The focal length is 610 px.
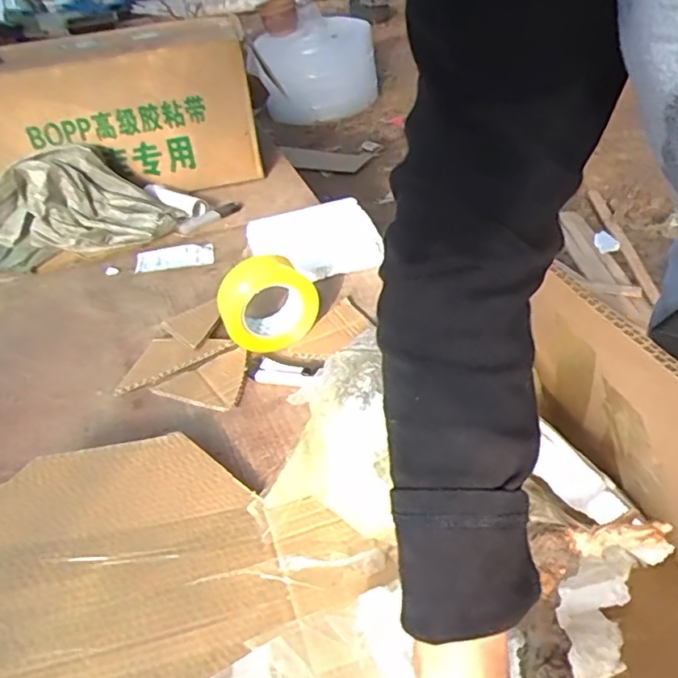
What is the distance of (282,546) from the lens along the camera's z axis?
22.55 inches

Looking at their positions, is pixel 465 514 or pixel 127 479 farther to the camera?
pixel 127 479

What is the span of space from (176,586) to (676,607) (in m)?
0.422

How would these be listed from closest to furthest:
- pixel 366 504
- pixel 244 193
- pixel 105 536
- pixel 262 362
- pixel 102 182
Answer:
pixel 366 504, pixel 105 536, pixel 262 362, pixel 102 182, pixel 244 193

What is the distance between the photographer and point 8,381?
2.674 ft

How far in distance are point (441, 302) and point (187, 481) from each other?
43.6 cm

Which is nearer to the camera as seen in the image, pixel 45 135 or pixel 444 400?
pixel 444 400

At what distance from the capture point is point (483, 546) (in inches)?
10.59

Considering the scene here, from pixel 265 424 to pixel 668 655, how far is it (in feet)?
1.457

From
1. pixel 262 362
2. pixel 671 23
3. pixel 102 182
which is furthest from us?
pixel 102 182

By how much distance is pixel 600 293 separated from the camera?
0.338 m

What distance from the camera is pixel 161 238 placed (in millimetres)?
1142

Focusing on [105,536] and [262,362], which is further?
[262,362]

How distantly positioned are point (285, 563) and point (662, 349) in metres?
0.388

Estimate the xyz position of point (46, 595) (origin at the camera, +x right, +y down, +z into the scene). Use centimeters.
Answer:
(-25.3, 22.1, 52.6)

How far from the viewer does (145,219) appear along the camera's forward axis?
3.696 ft

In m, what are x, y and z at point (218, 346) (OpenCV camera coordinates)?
(-0.165, 0.010, 0.831)

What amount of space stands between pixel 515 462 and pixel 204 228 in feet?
3.225

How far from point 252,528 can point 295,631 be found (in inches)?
5.03

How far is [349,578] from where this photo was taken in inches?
21.44

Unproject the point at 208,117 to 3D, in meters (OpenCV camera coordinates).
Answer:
(-0.263, -0.446, 1.228)

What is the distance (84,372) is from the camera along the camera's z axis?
0.829 m

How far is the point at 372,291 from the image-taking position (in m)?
0.909
